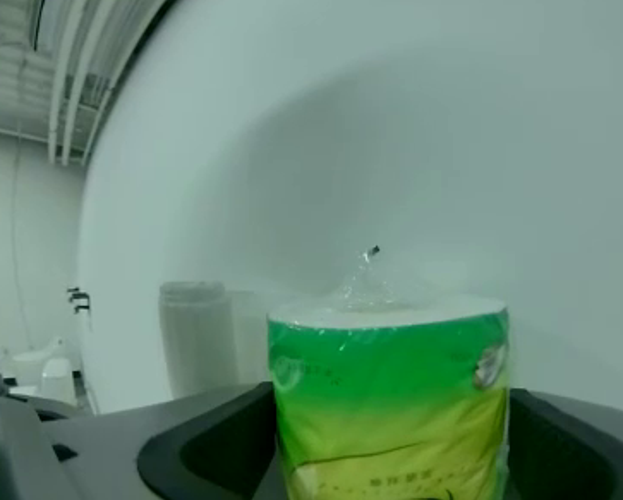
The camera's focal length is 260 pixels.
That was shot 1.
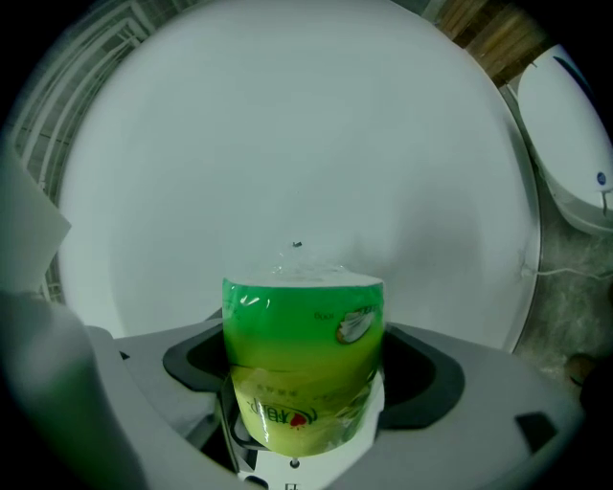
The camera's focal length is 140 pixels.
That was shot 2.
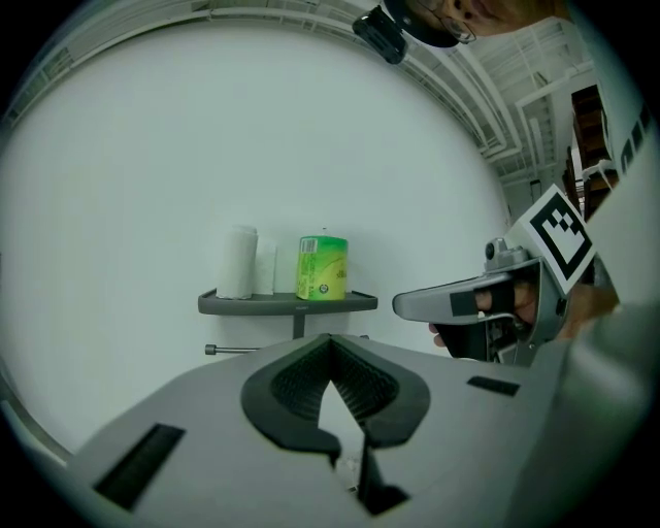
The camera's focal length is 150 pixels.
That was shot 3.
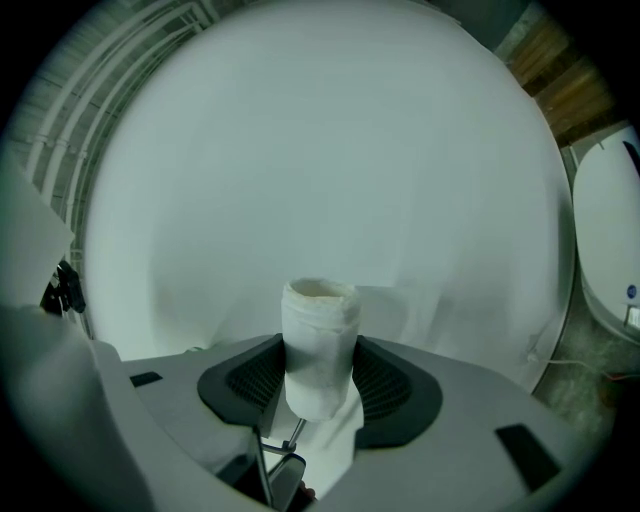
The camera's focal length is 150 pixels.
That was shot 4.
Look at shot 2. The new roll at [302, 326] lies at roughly 0.062 m from the camera.
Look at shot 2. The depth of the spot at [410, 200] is 0.132 m.
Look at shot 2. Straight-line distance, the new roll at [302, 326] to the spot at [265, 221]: 0.100 m.
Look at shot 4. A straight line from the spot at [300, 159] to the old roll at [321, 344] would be 0.206 m long.
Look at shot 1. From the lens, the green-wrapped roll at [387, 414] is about 0.059 m away.
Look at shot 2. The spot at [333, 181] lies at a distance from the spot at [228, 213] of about 0.108 m.
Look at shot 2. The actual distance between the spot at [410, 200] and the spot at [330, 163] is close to 0.093 m.
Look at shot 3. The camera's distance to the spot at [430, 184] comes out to 0.521 m.
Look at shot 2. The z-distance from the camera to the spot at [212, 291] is 0.137 m.
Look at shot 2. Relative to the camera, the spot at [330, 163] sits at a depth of 0.129 m.
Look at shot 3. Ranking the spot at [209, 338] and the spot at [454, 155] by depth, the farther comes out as the spot at [454, 155].
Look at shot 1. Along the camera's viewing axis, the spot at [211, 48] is 0.385 m out.
